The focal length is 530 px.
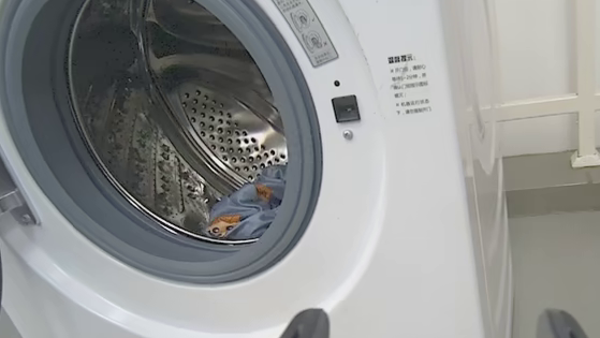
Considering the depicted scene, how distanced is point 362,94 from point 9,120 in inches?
14.26

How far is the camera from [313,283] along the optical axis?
0.539m

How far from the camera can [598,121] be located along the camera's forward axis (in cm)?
120.0

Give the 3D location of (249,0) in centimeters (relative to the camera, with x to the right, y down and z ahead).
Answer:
(-3.7, -13.3, 46.0)

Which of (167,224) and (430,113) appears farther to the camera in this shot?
(167,224)

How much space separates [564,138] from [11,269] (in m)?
1.124

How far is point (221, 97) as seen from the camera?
2.832ft

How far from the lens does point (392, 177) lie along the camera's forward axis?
1.460ft

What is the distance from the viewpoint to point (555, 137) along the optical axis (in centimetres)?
121.4

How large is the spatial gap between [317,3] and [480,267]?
0.265 meters

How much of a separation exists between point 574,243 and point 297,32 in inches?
32.23

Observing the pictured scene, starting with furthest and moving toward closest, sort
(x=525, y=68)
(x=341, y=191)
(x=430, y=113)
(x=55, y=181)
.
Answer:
(x=525, y=68) → (x=55, y=181) → (x=341, y=191) → (x=430, y=113)

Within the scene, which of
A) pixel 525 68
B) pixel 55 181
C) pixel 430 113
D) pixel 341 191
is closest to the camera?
pixel 430 113

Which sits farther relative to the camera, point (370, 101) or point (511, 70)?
point (511, 70)

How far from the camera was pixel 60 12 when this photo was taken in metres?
0.564

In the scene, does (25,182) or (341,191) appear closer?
(341,191)

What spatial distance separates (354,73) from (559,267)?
0.703 m

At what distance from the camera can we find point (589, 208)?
42.87 inches

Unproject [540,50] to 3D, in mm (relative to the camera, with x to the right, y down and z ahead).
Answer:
(529, -267, 1129)

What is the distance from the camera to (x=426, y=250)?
45.8 cm

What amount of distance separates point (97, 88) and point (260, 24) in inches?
14.30

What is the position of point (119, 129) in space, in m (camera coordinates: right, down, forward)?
(-0.249, -0.052, 0.827)

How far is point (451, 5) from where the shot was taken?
405 mm
